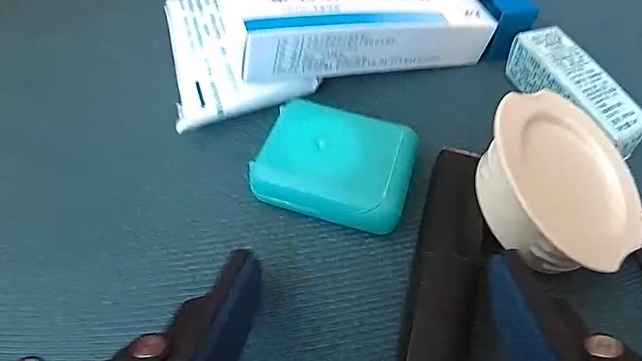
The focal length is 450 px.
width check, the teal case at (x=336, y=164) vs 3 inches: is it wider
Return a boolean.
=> false
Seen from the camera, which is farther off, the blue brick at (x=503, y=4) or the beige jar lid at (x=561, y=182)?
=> It's the blue brick.
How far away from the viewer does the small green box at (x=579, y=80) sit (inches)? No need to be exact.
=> Roughly 6 inches.
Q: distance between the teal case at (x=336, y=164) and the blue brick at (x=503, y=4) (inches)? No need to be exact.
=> I'd say 4 inches.
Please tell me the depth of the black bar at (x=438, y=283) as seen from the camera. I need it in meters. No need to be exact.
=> Looks like 0.12 meters.
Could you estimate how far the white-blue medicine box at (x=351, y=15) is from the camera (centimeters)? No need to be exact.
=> Approximately 16 centimeters.
